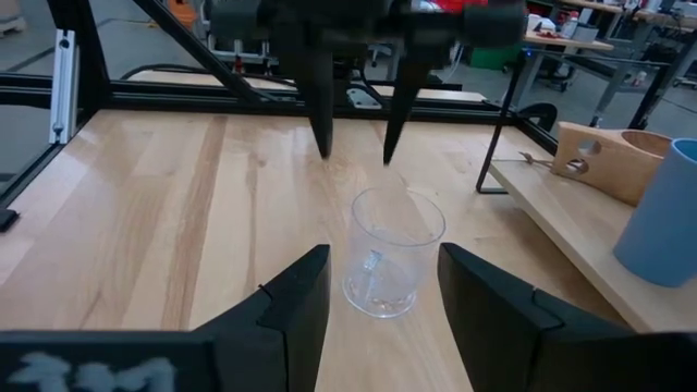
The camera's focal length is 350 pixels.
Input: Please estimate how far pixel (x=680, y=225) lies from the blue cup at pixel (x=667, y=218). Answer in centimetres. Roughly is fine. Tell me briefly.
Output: The distance separating pixel (x=680, y=225) and the blue cup at pixel (x=667, y=218) is roughly 1 cm.
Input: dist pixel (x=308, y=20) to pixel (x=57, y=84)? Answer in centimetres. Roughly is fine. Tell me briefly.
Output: distance from pixel (x=308, y=20) to pixel (x=57, y=84) is roughly 43 cm
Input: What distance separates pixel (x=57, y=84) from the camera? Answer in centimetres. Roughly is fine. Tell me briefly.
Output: The range from the camera to pixel (x=57, y=84) is 45 cm.
